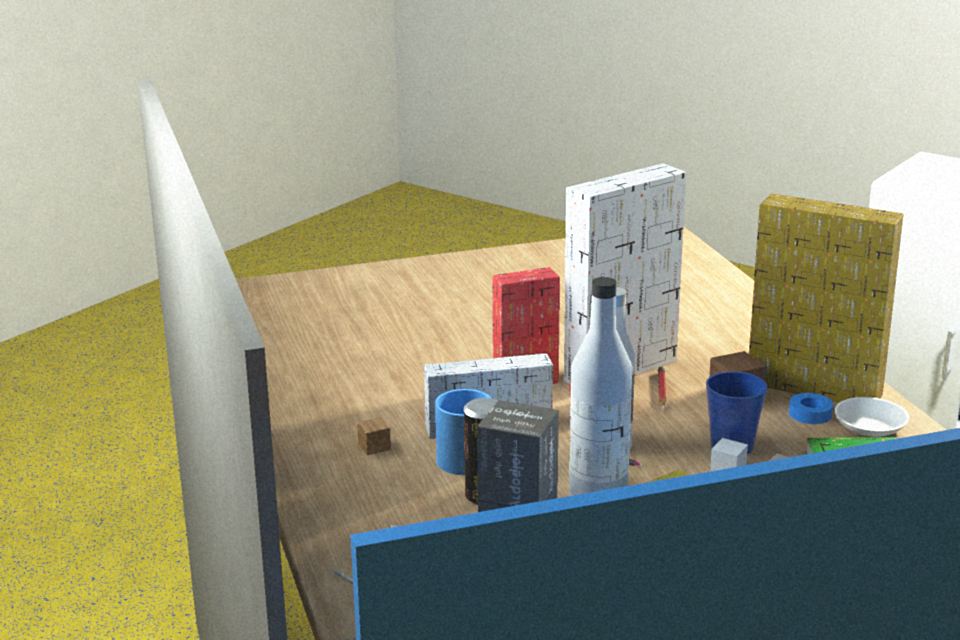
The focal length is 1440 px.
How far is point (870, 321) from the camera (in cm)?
204.4
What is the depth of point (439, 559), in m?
1.280
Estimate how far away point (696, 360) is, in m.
2.249
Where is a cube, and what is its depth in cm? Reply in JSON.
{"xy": [374, 436], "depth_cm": 197.7}
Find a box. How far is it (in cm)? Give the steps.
Pixel: (527, 315)
Endpoints: (493, 325), (559, 325)
Apparent span = 559 − 493 = 66 px
Physical span ≈ 10.0 cm
Distance from the camera = focal length × physical span / apparent span = 1440 × 10.0 / 66 = 218.2 cm
